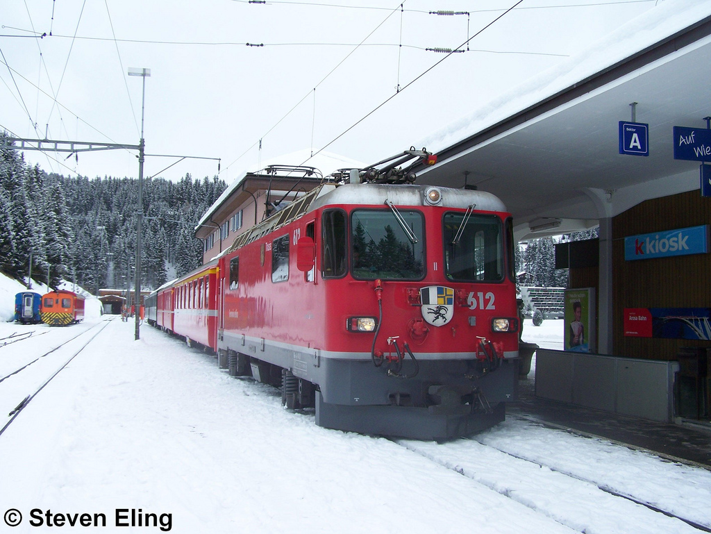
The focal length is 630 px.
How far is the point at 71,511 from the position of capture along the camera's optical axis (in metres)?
4.54

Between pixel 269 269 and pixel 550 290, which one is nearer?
pixel 269 269

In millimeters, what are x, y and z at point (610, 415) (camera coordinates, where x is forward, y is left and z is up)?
(9391, -3830, -2230)

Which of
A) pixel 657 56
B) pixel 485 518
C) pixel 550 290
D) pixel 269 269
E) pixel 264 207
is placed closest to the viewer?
pixel 485 518

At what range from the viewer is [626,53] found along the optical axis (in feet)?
20.2

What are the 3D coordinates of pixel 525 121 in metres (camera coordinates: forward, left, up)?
(7.88, -2.14, 1.83)

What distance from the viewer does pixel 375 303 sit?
7.09 metres

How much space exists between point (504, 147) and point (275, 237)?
3.63 metres

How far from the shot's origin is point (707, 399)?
867cm

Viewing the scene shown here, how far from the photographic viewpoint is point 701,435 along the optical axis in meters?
7.94

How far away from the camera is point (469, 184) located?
11812 mm

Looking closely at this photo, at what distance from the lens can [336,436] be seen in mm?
7191

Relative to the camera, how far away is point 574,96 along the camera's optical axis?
7.03 m

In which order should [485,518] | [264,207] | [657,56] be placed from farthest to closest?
[264,207] → [657,56] → [485,518]

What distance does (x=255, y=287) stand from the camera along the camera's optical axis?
10.9m

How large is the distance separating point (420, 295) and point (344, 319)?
2.99 ft

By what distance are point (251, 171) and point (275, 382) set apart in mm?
17396

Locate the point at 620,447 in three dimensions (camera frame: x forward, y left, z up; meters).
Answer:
(7.04, -2.98, -2.03)

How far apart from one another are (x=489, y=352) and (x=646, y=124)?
3264 millimetres

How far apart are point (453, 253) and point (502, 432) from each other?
2337 millimetres

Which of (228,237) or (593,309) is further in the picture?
(228,237)

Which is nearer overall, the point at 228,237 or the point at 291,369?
the point at 291,369

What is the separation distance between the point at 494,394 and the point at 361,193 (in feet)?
9.26
